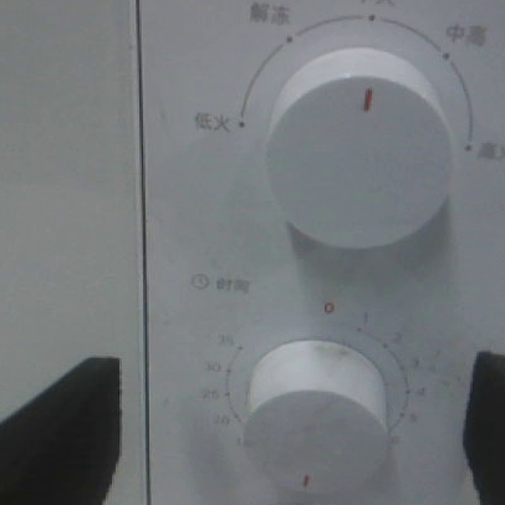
How wide does the hand have to open to take the dial located at <360, 137> (cm)?
about 3.5 centimetres

